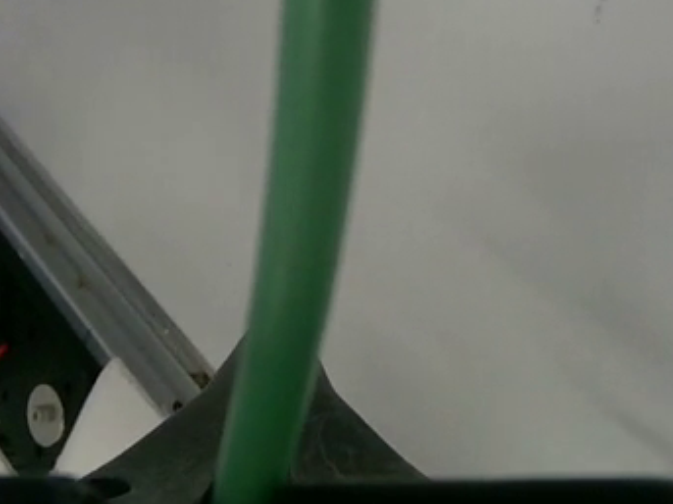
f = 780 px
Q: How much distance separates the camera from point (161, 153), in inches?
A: About 13.0 inches from the camera.
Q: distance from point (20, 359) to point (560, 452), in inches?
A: Roughly 11.0 inches.
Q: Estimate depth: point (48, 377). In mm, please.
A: Roughly 372 millimetres from the viewpoint.
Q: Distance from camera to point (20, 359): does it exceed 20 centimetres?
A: yes
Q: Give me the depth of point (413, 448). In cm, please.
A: Roughly 25.0 centimetres.
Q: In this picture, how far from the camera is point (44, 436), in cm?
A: It's roughly 37.3 centimetres from the lens.
